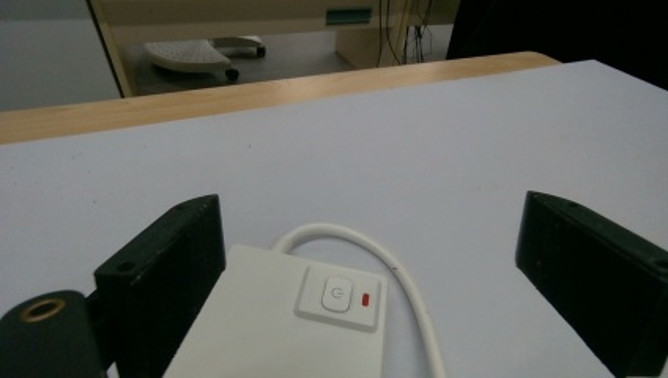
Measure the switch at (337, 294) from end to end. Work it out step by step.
True span ~ 1.6 cm
Edges: (334, 310), (341, 278)
Apparent span = sqrt((341 - 334)**2 + (310 - 278)**2) = 33 px
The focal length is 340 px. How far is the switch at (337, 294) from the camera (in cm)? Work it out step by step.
Distance = focal length * true span / apparent span = 340 * 1.6 / 33 = 16.5 cm
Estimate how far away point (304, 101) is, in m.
0.359
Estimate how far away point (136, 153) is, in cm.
27.0
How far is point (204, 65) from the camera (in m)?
1.668
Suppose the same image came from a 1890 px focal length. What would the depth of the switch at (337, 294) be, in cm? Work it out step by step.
Distance = focal length * true span / apparent span = 1890 * 1.6 / 33 = 91.6 cm
